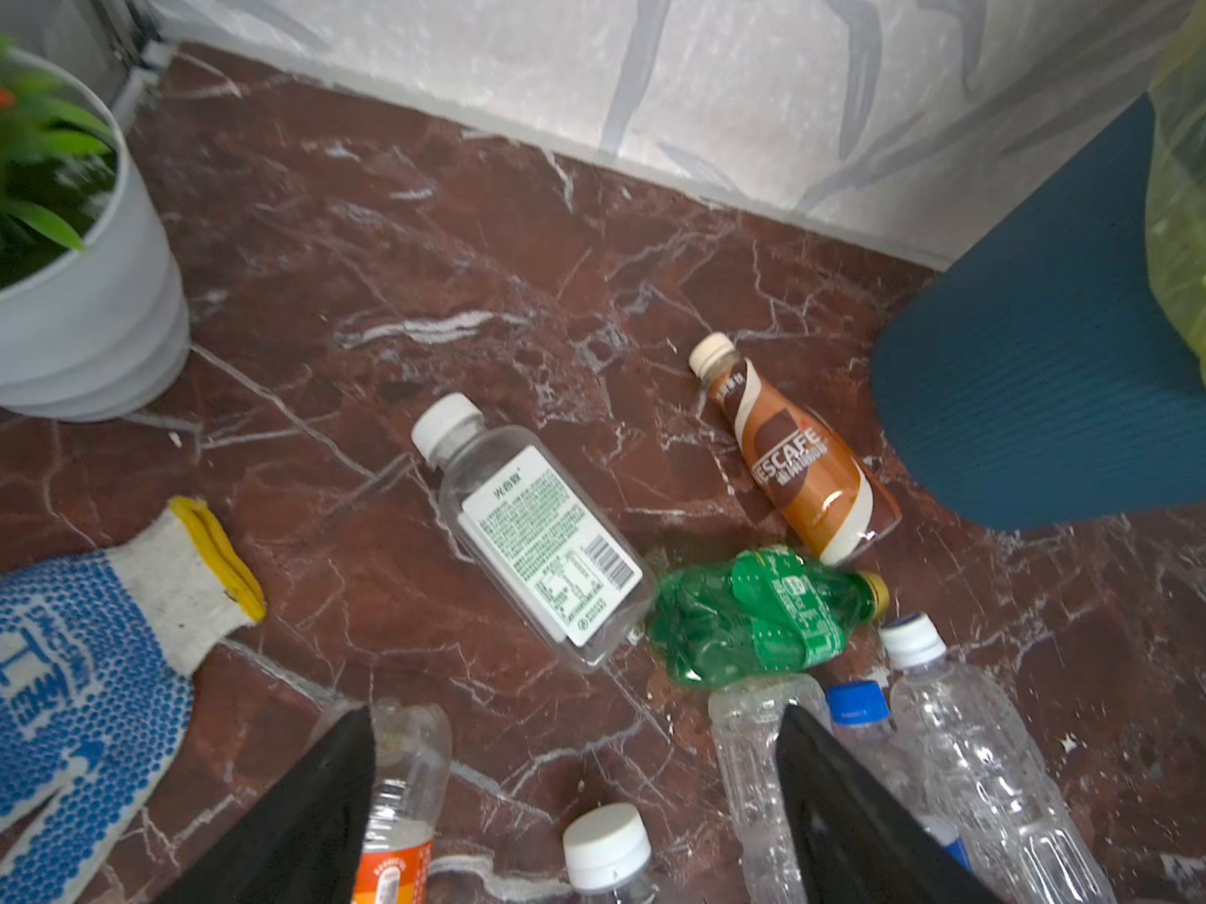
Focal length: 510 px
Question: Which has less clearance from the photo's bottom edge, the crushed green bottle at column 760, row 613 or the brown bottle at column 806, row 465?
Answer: the crushed green bottle

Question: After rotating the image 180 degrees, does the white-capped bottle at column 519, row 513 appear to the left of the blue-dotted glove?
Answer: yes

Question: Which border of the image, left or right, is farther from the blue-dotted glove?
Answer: right

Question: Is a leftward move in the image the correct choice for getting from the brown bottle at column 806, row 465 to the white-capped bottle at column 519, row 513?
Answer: yes

